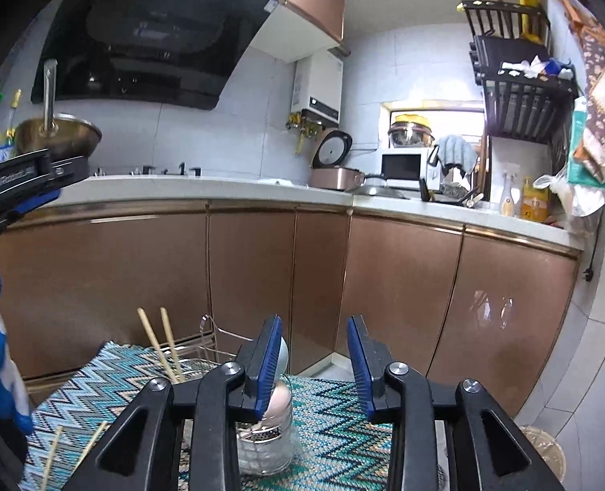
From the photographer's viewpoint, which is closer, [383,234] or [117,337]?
[117,337]

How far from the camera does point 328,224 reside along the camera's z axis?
88.1 centimetres

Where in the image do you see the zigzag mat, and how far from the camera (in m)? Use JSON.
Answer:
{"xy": [340, 446], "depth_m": 0.239}

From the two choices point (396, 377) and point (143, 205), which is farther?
point (143, 205)

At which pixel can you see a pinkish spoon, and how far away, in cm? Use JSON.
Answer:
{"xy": [278, 400], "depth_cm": 18.0}

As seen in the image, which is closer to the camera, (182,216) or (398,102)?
(182,216)

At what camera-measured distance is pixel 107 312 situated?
38.0 cm

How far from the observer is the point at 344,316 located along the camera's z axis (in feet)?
3.390

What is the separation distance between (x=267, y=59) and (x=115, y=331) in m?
1.492

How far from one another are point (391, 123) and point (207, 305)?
5.144ft

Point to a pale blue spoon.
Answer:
(282,356)

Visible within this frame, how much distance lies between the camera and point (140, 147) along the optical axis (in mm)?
809

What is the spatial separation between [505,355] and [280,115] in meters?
1.594

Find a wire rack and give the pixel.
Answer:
(212, 342)

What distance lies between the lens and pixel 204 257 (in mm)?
548

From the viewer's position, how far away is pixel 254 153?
4.092ft

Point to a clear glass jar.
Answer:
[268, 446]

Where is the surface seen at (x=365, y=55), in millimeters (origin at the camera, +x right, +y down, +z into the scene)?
(439, -1424, 1397)

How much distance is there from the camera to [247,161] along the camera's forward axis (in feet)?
4.024

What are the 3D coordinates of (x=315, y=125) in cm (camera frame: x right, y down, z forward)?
(7.6, -75.6, 143.0)

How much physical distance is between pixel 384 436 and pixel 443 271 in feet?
2.086

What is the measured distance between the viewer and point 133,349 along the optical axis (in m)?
0.386

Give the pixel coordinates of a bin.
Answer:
[543,454]
